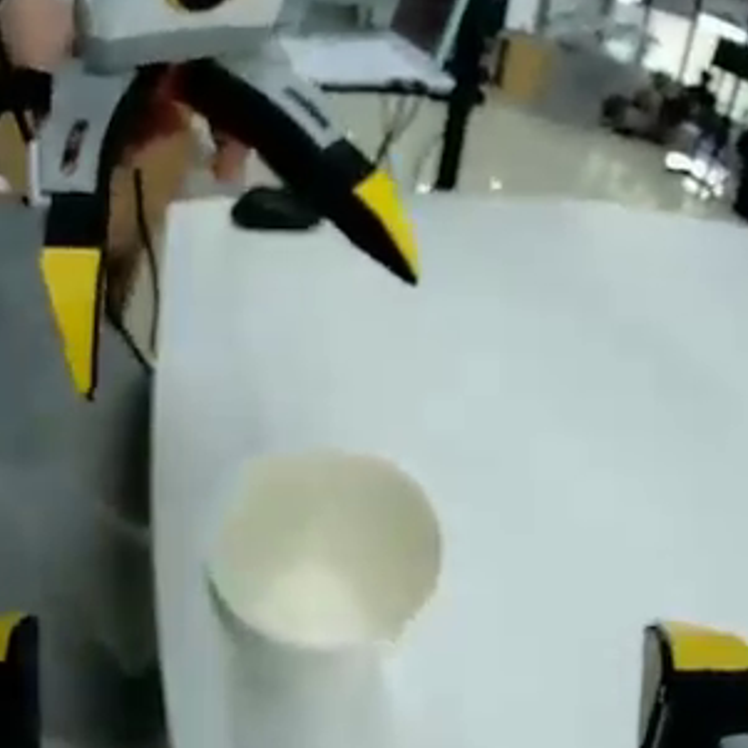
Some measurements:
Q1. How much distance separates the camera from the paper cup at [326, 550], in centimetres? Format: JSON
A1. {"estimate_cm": 16.7}

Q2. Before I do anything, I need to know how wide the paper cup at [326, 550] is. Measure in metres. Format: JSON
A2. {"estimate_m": 0.070}

